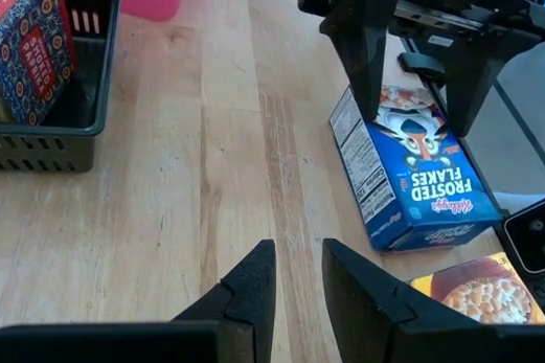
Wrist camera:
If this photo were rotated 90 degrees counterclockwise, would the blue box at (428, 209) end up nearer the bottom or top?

Top

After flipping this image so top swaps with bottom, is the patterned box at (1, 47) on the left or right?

Left

